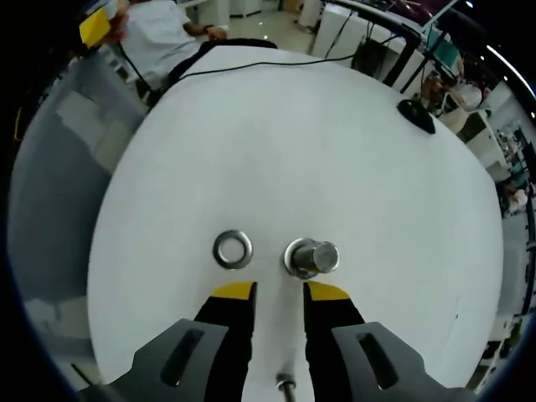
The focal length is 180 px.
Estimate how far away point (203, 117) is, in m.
0.20
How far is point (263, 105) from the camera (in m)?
0.21
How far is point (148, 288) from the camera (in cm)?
13.0
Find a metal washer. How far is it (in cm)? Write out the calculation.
Location: (237, 234)
Endpoints: (232, 230), (232, 269)
Apparent size = 269 - 230 = 39 px
Actual size: about 3.5 cm
Depth = focal length * actual size / apparent size = 180 * 3.5 / 39 = 16.2 cm
